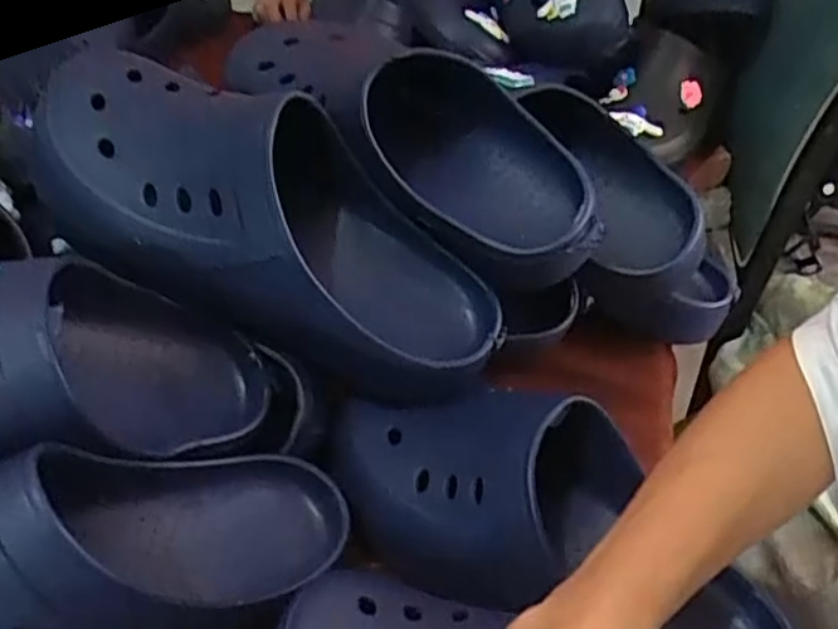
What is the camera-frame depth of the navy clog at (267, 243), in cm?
44.4
